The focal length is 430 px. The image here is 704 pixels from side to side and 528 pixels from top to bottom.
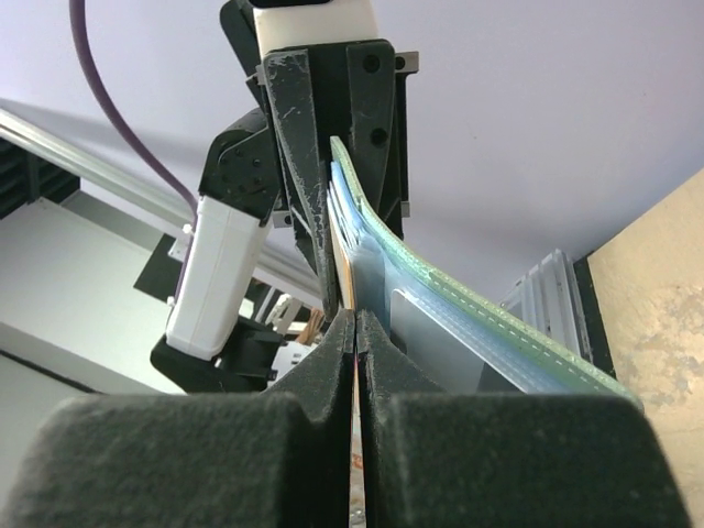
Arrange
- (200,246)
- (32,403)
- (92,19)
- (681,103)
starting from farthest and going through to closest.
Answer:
(32,403) > (92,19) > (681,103) > (200,246)

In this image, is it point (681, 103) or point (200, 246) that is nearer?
point (200, 246)

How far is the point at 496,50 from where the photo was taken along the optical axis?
49.3 centimetres

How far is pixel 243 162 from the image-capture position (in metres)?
0.302

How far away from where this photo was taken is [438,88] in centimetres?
53.5

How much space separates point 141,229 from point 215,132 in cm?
291.2

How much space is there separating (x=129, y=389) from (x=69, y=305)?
2.127 feet

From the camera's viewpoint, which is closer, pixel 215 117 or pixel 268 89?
pixel 268 89

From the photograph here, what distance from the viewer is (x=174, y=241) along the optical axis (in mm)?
1226

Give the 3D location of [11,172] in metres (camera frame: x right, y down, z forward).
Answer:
(-2.150, -0.604, 2.635)

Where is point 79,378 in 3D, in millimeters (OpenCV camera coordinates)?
(-1752, 683, 2675)

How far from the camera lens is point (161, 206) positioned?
29.25 inches

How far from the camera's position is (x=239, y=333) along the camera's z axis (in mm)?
464

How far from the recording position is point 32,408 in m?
2.510

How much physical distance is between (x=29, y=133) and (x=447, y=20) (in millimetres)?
680

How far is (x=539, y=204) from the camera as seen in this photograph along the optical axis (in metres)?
0.617

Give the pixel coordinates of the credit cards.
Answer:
[347,281]

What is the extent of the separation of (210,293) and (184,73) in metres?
0.367
